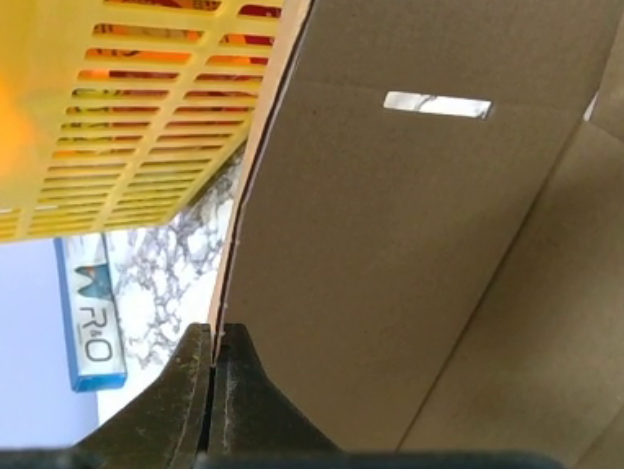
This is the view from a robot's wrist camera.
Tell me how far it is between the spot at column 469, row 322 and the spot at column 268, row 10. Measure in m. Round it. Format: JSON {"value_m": 0.14}
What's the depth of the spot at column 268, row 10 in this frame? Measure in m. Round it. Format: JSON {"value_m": 0.25}
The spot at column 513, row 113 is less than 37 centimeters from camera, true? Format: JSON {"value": true}
